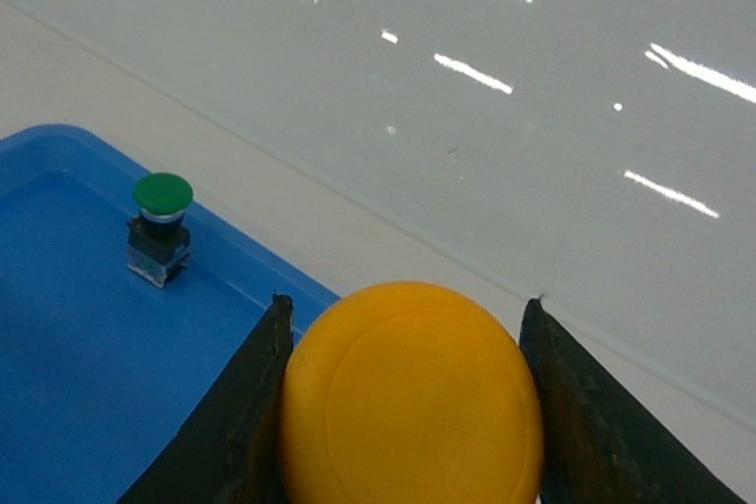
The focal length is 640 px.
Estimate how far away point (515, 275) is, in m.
0.55
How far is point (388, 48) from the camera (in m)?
0.57
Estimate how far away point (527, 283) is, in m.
0.55
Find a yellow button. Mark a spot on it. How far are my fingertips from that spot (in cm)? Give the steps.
Where the fingertips would meet: pixel (399, 330), depth ≈ 10.1 cm
Yellow button: pixel (412, 423), depth ≈ 8.0 cm
Forward = object depth − fingertip depth = 8.0 − 10.1 = -2.1 cm
Right of the fingertips ≈ 0.0 cm
Down from the fingertips ≈ 0.7 cm
Straight-line distance = √(forward² + right² + down²) = √((-2.1)² + 0.0² + 0.7²) = 2.2 cm
